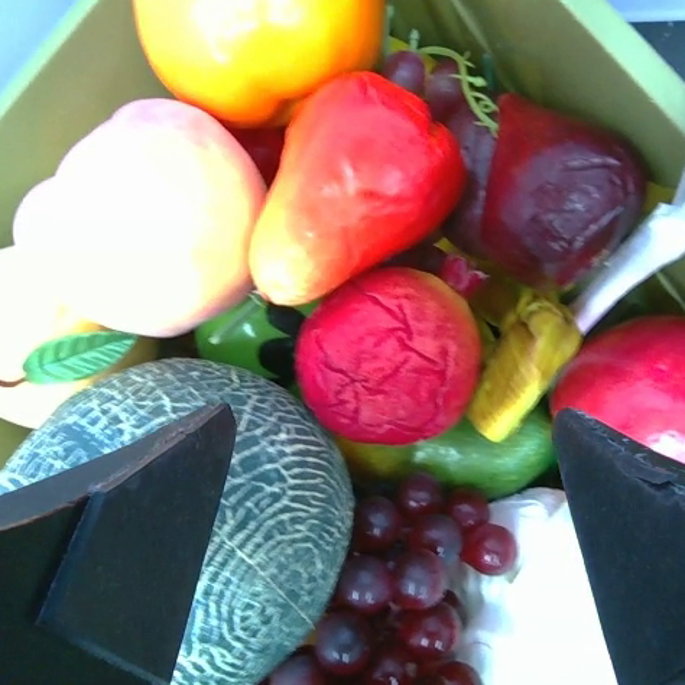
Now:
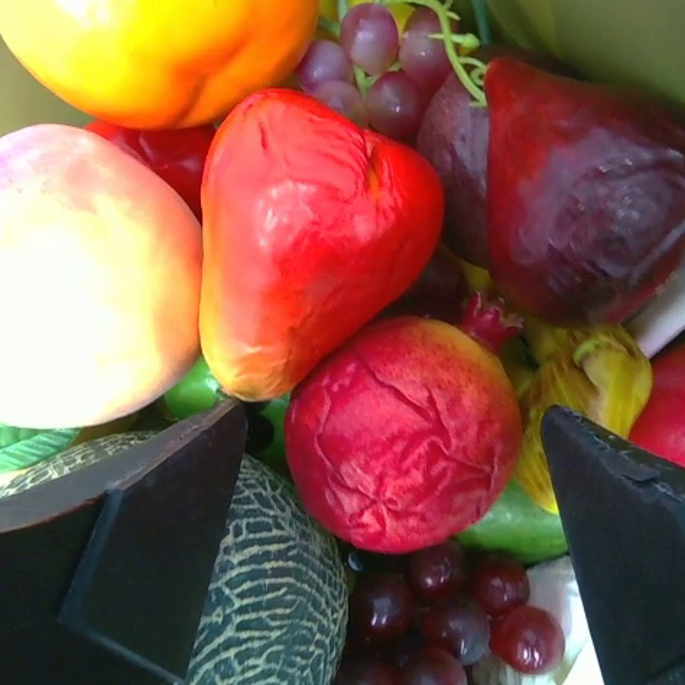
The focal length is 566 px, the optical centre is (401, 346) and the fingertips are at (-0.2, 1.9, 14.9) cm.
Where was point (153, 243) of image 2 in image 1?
[240, 183]
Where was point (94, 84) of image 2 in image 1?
[208, 90]
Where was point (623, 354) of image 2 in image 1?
[560, 318]
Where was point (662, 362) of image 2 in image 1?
[599, 336]
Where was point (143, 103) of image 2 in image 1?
[241, 107]
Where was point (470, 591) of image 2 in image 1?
[446, 512]
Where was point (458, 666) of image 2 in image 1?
[440, 561]
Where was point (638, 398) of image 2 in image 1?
[565, 350]
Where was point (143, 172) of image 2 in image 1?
[237, 144]
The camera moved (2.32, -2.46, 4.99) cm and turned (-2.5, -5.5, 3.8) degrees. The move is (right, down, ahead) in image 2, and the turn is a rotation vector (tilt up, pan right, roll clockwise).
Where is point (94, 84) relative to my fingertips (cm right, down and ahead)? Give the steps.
In image 1: (208, 90)
Lens distortion: small
With the camera's turn undone = (208, 90) rotated by (2.5, 5.5, -3.8) degrees = (247, 79)
Disparity in x = 247 - 94 = 153 px
Pixels from centre = 247 - 401 = -154 px
Depth = (focal length * move right - pixels from centre * move ahead) / disparity = (566 * 2.32 - (-154) * 4.99) / 153 = (1313.12 - (-768.46)) / 153 = 2081.58 / 153 = 13.6 cm
Right of the camera: about -7.5 cm
Down from the camera: about -6.4 cm
From the fingertips = (right, down, depth) - fingertips = (-7.5, -6.4, 13.6) - (-0.2, 1.9, 14.9) = (-7.3, -8.3, -1.3) cm
Is that point where the fingertips would close? no
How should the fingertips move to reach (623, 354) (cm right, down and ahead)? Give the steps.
In image 1: (560, 318)
Lens distortion: small
With the camera's turn undone = (560, 318) rotated by (2.5, 5.5, -3.8) degrees = (618, 279)
Disparity in y = 279 - 354 = -75 px
Pixels from centre = 279 - 346 = -67 px
Depth = (focal length * move down - pixels from centre * move ahead) / disparity = (566 * (-2.46) - (-67) * 4.99) / (-75) = (-1392.36 - (-334.33)) / (-75) = -1058.03 / (-75) = 14.1 cm
Right of the camera = (x - centre x) * depth / focal length = (623 - 401) * 14.1 / 566 = 5.5 cm
Down from the camera = (y - centre y) * depth / focal length = (354 - 346) * 14.1 / 566 = 0.2 cm
From the fingertips = (right, down, depth) - fingertips = (5.5, 0.2, 14.1) - (-0.2, 1.9, 14.9) = (5.7, -1.7, -0.8) cm
Is that point where the fingertips would close? no
